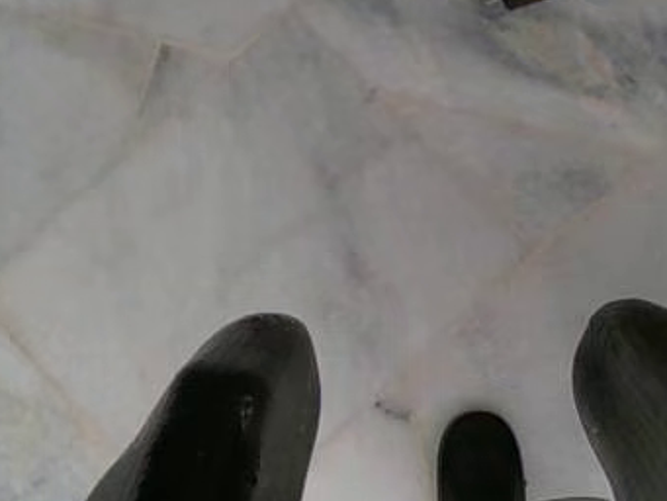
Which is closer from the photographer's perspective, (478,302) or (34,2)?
(478,302)

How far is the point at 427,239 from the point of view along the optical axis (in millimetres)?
698

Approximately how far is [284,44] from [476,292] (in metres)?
0.289

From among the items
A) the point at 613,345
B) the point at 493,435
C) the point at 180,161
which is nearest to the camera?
the point at 613,345

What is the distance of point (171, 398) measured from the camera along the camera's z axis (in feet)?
0.249

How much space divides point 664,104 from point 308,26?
33.1 cm

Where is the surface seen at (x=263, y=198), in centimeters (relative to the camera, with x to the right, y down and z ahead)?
(-6.2, -4.5, 72.2)

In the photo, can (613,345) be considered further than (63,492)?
No

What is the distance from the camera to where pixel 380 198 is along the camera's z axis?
710 mm

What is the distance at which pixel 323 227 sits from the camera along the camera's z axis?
0.711 metres

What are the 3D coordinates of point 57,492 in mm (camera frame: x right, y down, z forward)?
(-238, 210, 699)

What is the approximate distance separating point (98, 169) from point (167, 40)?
136mm

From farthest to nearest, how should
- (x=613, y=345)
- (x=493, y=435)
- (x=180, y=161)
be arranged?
(x=180, y=161) → (x=493, y=435) → (x=613, y=345)

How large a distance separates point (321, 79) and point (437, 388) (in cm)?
29.8

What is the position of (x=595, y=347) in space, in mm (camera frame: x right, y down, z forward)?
(33, 12, 98)

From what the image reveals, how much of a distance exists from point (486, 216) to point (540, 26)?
185mm

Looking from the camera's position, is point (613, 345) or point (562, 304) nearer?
point (613, 345)

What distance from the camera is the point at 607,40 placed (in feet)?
2.338

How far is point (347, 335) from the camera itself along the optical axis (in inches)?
27.22

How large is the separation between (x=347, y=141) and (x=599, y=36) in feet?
0.816

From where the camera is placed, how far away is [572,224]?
27.03 inches

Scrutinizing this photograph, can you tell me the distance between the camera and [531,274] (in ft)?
2.240

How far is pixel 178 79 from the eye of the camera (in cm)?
75.3
